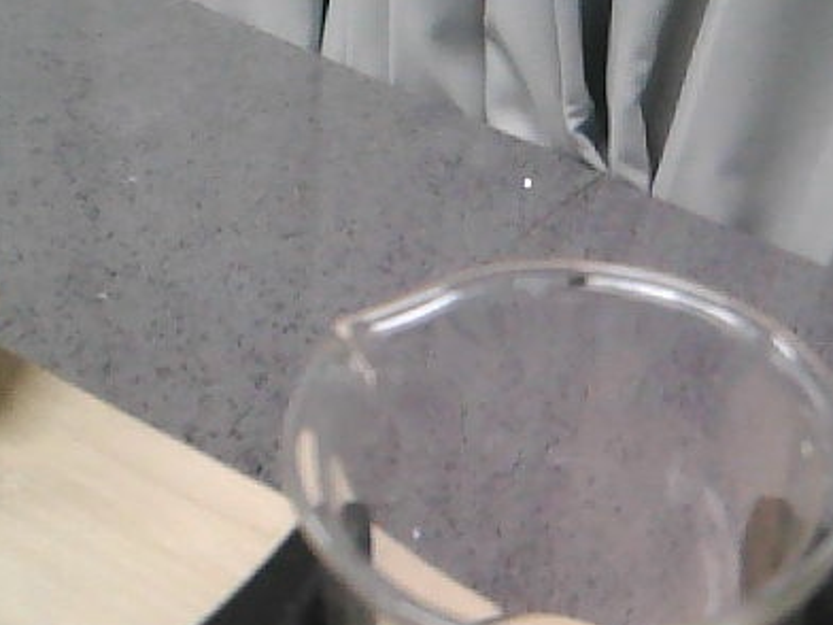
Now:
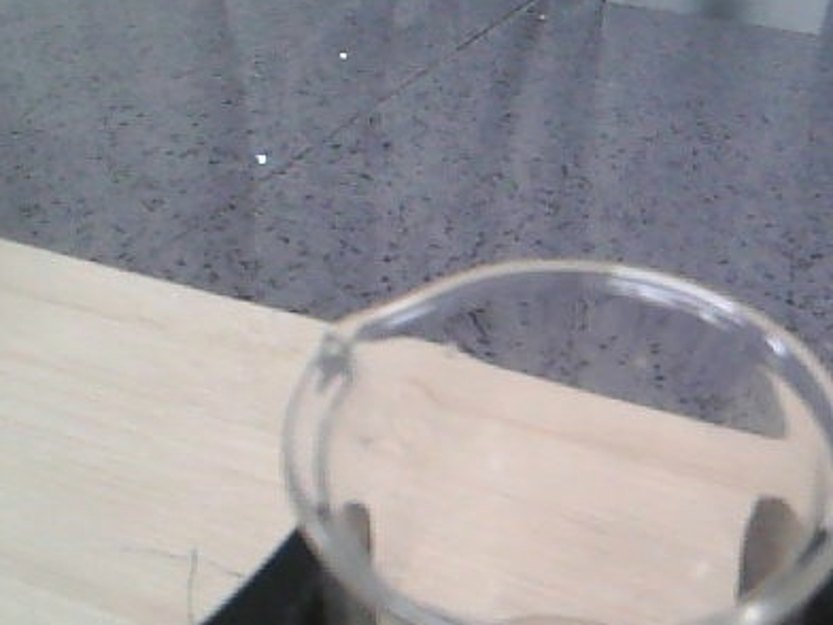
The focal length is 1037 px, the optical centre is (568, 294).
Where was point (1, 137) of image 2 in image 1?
[141, 286]
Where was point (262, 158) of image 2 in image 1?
hidden
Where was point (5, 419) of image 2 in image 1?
[155, 617]
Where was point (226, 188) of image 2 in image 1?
hidden
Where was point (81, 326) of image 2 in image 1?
[211, 532]
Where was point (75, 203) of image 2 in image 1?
[198, 370]
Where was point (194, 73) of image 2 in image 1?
[299, 233]
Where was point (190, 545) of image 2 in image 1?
out of view
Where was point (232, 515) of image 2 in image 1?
out of view
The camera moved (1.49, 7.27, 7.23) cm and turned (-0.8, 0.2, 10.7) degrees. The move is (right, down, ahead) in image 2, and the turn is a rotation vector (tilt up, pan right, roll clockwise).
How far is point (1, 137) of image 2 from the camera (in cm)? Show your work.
Match in image 1: (141, 286)
Lens distortion: small
Corrected for the turn = (141, 286) rotated by (0.8, -0.2, -10.7) degrees = (142, 351)
Disparity in y = 351 - 137 = 214 px
Pixels from centre = 351 - 294 = 57 px
Depth = (focal length * move down - pixels from centre * move ahead) / disparity = (1037 * 7.27 - 57 * 7.23) / 214 = (7538.99 - 412.11) / 214 = 7126.88 / 214 = 33.3 cm
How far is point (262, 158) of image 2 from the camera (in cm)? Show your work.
Match in image 1: hidden, so can't triangulate
Estimated depth ≈ 33.3 cm
